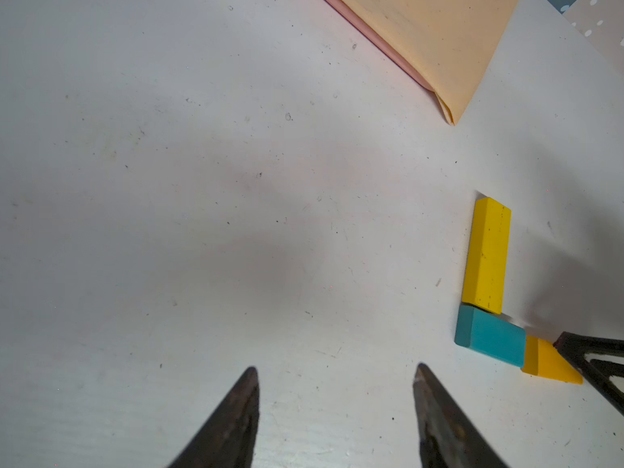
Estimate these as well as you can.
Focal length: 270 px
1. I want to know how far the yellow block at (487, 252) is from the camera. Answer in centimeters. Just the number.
22.9
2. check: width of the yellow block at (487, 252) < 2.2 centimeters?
no
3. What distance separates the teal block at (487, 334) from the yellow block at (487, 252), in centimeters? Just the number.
6.2
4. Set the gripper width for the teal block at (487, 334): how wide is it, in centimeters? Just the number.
2.9
